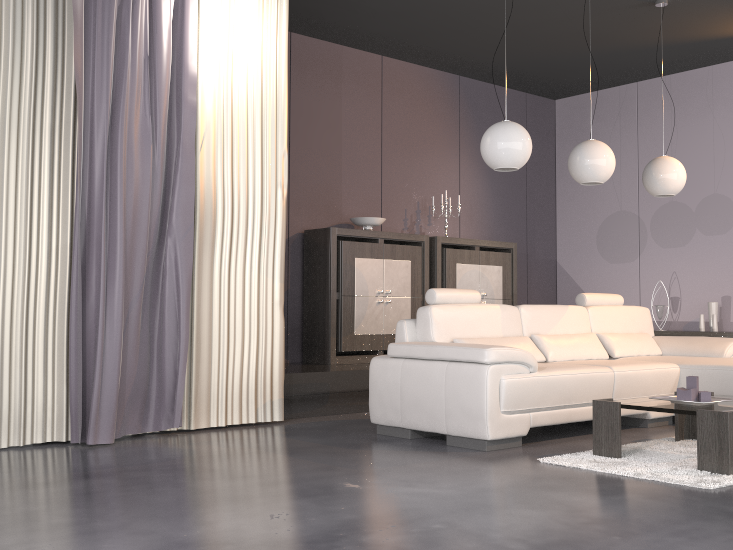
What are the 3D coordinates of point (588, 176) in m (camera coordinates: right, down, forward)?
(1.44, -0.64, 5.72)

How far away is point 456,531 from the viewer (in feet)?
9.43

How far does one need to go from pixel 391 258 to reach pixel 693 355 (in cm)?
246

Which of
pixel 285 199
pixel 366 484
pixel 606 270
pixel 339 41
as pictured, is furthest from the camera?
pixel 606 270

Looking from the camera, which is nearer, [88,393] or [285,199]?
[88,393]

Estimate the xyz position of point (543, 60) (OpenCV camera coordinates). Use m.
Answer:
(1.61, -1.95, 7.99)

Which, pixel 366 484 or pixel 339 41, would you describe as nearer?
pixel 366 484

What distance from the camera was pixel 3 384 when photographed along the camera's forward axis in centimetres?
455

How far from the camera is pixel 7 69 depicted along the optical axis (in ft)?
15.1

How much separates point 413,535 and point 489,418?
1.76 metres

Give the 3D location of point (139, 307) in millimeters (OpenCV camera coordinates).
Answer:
(-1254, 179, 4905)

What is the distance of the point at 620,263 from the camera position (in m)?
8.81

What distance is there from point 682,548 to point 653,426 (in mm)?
2981

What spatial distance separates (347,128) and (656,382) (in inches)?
136

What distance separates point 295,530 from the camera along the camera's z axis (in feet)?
9.45

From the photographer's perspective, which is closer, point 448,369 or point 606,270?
point 448,369

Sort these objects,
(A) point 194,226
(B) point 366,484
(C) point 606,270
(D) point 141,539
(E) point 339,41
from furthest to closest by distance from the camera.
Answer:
(C) point 606,270 → (E) point 339,41 → (A) point 194,226 → (B) point 366,484 → (D) point 141,539

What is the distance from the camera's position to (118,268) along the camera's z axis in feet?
15.6

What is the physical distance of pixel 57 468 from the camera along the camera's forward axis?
4.00m

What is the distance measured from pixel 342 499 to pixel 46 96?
9.17 ft

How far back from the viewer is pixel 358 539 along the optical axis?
109 inches

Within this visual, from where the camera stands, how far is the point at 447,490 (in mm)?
3536

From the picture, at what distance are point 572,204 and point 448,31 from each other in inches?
112
